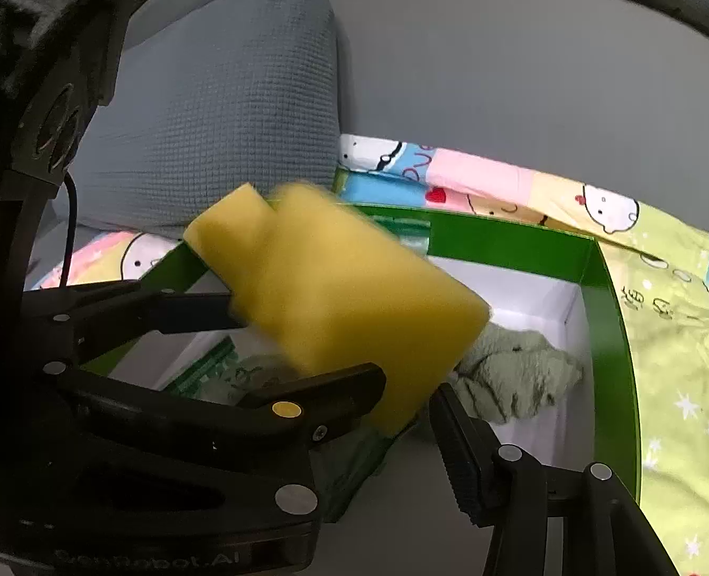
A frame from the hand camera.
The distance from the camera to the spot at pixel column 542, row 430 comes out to 5.5 inches.
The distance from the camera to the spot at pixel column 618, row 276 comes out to 8.9 inches.
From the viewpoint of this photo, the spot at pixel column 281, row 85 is 10.8 inches away.
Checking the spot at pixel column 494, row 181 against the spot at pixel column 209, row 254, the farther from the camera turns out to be the spot at pixel column 494, row 181.
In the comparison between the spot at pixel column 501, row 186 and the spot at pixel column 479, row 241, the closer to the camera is the spot at pixel column 479, row 241.
